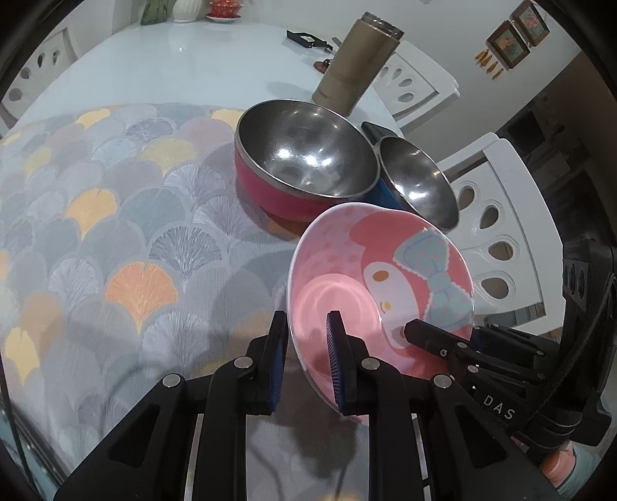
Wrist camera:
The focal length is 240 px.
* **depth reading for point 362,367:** 7.5 cm
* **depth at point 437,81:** 39.3 cm
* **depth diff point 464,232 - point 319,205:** 19.6 cm
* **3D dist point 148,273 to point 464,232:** 45.3 cm
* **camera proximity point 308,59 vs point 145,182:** point 145,182
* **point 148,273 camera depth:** 14.4 cm
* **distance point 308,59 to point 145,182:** 51.5 cm
